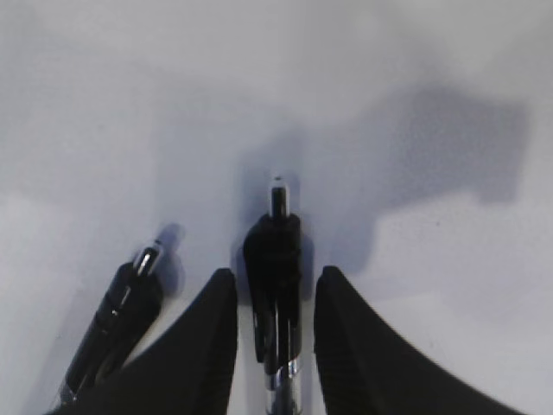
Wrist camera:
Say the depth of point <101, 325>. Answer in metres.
Approximately 0.120 metres.

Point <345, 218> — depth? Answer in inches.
Approximately 4.6 inches.

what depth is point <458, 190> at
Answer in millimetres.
Approximately 114 millimetres.

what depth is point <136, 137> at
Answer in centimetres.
Approximately 11.0 centimetres.

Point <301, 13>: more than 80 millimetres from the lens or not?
Yes.

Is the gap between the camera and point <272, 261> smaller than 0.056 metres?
No.

